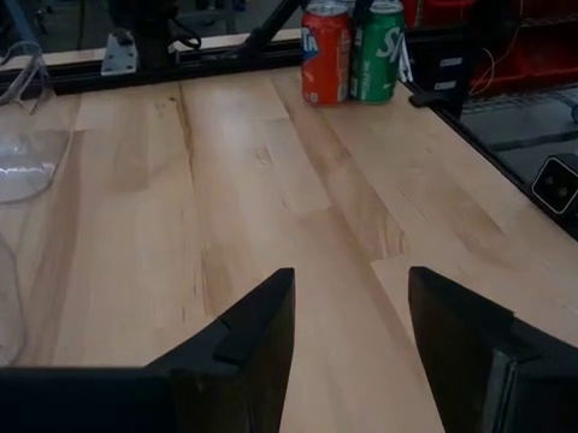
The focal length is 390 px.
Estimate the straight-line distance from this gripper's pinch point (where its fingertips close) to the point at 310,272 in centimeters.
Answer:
22.7

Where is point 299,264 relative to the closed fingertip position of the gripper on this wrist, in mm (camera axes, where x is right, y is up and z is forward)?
(-7, -21, 232)

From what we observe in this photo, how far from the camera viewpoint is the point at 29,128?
0.531 metres

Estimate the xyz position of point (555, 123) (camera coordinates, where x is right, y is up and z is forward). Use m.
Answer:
(1.488, 0.521, 2.080)

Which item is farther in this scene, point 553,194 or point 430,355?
point 553,194

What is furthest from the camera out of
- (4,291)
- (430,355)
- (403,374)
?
(4,291)

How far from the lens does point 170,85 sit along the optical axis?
24.30 inches

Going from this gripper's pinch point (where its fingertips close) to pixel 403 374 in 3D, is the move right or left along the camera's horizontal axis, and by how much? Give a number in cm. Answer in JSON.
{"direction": "right", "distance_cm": 6.3}

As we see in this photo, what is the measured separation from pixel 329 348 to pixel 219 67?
1.676 feet

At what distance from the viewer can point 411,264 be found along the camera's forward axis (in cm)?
33.6

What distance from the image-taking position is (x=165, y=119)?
0.540 meters

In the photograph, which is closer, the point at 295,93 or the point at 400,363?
the point at 400,363

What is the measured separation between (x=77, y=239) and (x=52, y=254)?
0.024 metres

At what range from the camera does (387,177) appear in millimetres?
428

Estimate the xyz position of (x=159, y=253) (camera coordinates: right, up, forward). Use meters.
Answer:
(-0.116, -0.033, 0.358)

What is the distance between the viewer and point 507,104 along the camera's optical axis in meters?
1.912

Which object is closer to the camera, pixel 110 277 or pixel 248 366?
pixel 248 366

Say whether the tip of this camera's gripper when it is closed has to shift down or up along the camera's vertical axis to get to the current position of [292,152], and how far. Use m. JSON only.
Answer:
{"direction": "up", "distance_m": 0.097}

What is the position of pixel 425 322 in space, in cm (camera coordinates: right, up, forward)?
(3.2, -2.5, 8.9)

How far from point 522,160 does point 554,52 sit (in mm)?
549

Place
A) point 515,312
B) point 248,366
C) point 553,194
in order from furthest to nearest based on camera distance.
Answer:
point 553,194
point 515,312
point 248,366

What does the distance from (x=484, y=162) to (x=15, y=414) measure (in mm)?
486

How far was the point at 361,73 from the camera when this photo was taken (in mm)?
530

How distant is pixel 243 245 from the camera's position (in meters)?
0.360

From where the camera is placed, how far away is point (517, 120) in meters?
2.076

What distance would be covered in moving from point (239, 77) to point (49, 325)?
1.515 ft

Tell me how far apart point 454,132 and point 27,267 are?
1.605ft
